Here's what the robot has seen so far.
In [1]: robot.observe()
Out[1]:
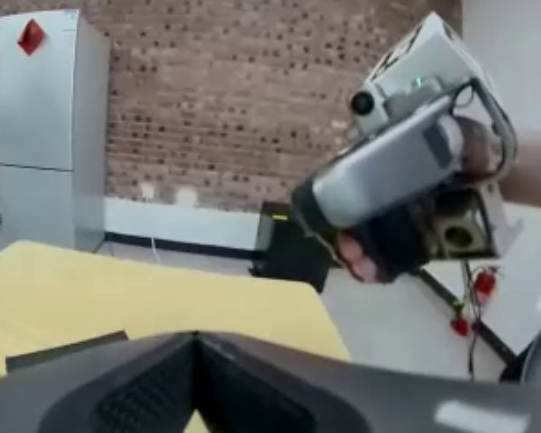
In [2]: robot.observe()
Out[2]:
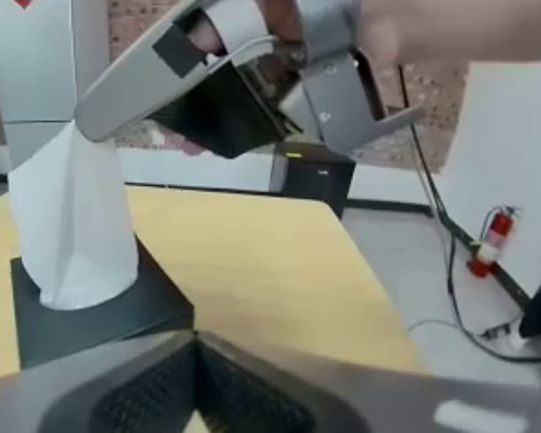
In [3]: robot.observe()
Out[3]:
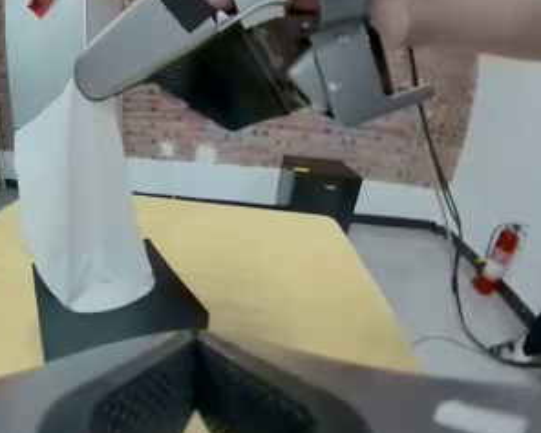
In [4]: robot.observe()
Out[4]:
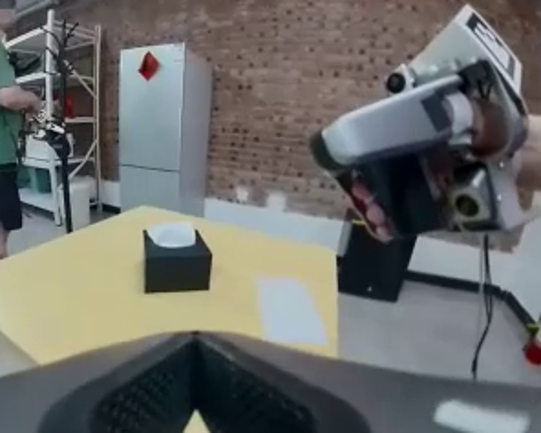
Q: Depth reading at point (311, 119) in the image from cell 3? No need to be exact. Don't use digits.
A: one hundred eighty-five centimetres
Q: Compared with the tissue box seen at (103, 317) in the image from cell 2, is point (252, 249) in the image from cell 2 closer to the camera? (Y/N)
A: N
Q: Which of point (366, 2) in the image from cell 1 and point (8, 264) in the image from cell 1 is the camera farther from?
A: point (366, 2) in the image from cell 1
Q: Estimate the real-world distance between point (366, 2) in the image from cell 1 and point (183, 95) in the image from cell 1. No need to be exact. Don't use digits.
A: one hundred forty-three centimetres
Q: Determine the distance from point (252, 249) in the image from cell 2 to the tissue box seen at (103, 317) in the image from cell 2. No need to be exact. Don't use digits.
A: twenty-four centimetres
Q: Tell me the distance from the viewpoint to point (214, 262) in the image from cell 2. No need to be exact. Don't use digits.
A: thirty-three centimetres
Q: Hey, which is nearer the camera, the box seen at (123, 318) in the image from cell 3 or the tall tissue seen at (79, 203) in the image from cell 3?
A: the tall tissue
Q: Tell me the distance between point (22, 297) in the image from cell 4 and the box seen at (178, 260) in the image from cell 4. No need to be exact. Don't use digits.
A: twenty-seven centimetres
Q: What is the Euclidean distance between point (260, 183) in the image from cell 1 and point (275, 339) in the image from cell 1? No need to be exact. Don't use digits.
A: one hundred sixty-one centimetres
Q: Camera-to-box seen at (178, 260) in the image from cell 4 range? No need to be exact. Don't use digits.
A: forty-two centimetres
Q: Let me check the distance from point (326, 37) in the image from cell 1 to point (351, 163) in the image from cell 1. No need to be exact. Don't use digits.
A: one hundred ninety-eight centimetres
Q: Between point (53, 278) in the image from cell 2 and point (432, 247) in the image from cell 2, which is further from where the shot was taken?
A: point (432, 247) in the image from cell 2
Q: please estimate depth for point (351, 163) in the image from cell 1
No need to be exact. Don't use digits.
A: eleven centimetres
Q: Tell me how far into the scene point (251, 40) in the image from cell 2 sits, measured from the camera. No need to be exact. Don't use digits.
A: eleven centimetres
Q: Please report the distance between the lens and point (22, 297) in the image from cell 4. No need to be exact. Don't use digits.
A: thirty-one centimetres
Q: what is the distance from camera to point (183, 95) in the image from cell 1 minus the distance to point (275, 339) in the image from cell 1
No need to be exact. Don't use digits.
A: one hundred twenty-five centimetres
